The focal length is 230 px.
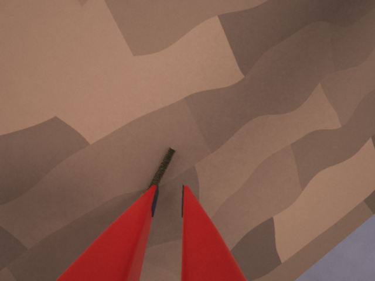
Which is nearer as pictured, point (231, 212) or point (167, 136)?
point (167, 136)

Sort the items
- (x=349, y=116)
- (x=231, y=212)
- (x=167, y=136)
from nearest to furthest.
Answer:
1. (x=167, y=136)
2. (x=231, y=212)
3. (x=349, y=116)

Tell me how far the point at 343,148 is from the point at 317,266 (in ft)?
1.671

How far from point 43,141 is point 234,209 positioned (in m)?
0.141

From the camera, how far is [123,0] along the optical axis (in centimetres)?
13.9

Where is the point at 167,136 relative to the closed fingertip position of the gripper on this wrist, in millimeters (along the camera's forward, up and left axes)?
(7, 35, 3)

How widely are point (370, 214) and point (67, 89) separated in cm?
29.4

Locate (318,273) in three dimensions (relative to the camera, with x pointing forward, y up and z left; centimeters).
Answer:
(55.6, -32.3, -31.6)

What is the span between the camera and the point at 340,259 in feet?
1.836

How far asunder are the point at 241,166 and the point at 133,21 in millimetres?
127

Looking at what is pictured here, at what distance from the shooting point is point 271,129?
183mm

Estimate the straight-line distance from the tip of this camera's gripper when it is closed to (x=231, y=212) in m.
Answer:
0.060

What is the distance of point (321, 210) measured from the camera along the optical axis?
8.32 inches

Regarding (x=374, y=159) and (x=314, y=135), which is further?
(x=374, y=159)

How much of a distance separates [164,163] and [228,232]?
8.2 centimetres

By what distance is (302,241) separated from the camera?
0.685ft

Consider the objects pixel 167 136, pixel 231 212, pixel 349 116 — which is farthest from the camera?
pixel 349 116

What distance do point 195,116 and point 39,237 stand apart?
0.411ft

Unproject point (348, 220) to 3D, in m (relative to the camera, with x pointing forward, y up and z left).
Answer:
(0.224, -0.078, -0.157)

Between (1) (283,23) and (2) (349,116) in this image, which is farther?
(2) (349,116)

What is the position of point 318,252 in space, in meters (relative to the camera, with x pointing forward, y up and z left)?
(0.217, -0.106, -0.123)

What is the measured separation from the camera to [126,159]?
152mm

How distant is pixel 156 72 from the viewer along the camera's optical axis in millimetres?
151

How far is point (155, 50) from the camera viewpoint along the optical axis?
149 millimetres

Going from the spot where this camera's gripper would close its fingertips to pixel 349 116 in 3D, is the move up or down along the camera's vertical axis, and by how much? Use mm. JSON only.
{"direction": "up", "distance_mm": 54}

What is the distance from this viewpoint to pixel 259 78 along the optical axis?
0.572 ft
